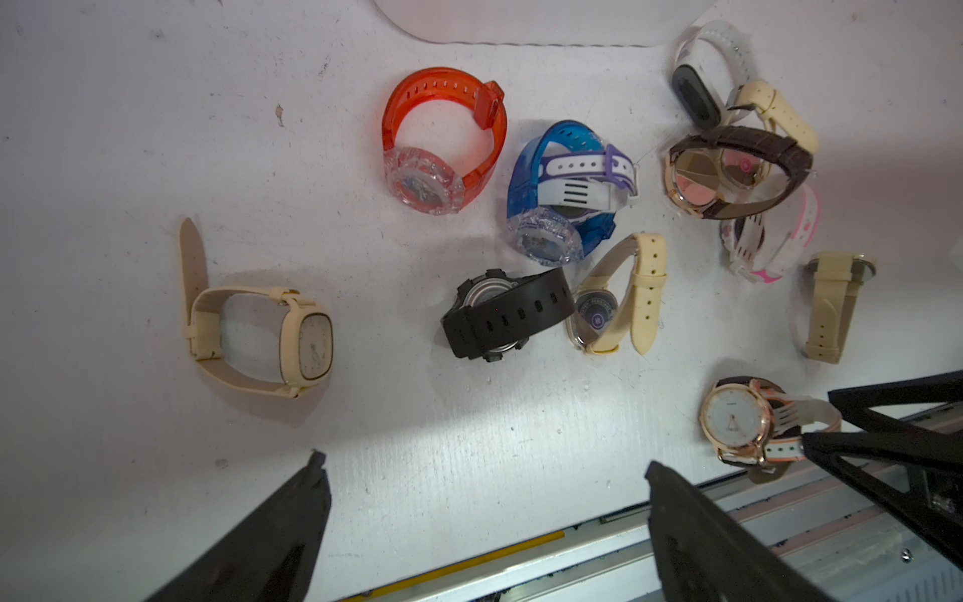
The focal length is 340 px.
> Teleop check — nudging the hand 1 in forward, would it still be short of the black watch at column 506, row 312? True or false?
true
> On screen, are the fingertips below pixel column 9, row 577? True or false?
false
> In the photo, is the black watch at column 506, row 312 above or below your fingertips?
above
